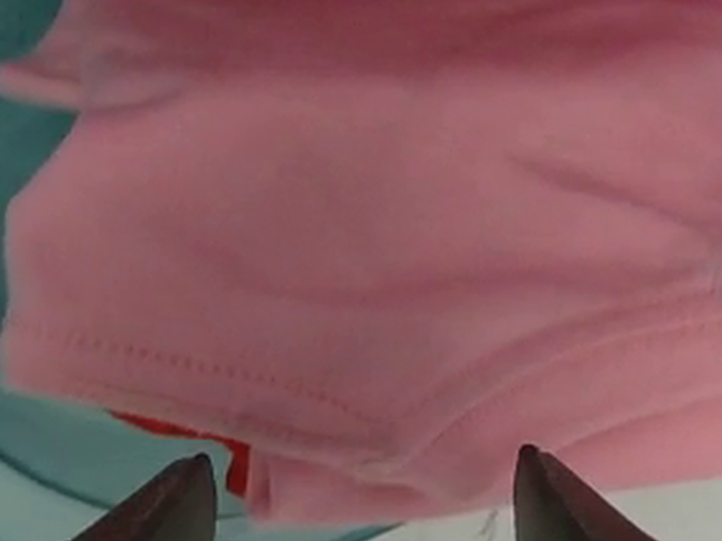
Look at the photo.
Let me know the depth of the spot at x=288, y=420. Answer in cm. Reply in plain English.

Seen from the camera, the spot at x=288, y=420 lies at a depth of 15.8 centimetres.

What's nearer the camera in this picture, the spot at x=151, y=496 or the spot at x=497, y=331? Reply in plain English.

In the comparison between the spot at x=151, y=496 and the spot at x=497, y=331, the closer to the camera is the spot at x=151, y=496.

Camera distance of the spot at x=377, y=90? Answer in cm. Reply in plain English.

The z-distance from the camera to the spot at x=377, y=90 is 18.0 centimetres.

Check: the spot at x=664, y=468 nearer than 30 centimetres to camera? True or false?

true

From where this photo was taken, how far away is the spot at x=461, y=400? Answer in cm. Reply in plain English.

The z-distance from the camera to the spot at x=461, y=400 is 16.7 centimetres.

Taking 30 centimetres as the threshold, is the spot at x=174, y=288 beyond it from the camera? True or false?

false

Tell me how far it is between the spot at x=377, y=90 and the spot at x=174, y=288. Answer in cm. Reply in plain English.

The distance from the spot at x=377, y=90 to the spot at x=174, y=288 is 5.2 centimetres.

